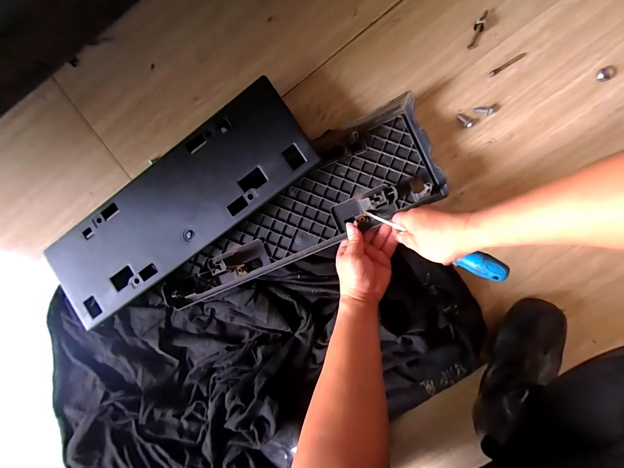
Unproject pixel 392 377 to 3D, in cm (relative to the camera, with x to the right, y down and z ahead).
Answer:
(13.1, 23.3, 46.3)

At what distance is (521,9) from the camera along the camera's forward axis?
42.7 centimetres

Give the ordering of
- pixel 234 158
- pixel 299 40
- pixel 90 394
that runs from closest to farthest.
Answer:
1. pixel 234 158
2. pixel 299 40
3. pixel 90 394

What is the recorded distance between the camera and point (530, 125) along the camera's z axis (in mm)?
444

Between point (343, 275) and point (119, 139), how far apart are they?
435mm

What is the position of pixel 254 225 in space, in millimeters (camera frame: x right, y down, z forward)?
(-92, -13, 457)

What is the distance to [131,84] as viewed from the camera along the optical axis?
47.9 centimetres

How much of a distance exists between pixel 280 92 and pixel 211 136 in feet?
0.421

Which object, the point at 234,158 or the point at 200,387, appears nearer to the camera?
the point at 234,158

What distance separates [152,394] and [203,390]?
8.0 centimetres

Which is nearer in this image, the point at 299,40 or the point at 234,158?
the point at 234,158

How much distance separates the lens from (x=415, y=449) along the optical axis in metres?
0.505

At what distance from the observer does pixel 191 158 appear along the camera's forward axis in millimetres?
421

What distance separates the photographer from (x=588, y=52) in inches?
16.91

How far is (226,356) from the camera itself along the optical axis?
473 mm

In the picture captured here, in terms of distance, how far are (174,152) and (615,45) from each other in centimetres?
67.3

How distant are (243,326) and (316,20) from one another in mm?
511

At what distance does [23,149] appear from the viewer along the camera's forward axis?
0.517 meters

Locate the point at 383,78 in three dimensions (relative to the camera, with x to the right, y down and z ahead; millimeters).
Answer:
(114, -248, 453)

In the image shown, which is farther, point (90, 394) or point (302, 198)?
point (90, 394)

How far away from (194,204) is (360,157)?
0.858ft

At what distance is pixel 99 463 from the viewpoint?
1.712 ft

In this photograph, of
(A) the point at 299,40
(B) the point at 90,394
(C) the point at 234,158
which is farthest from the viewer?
(B) the point at 90,394
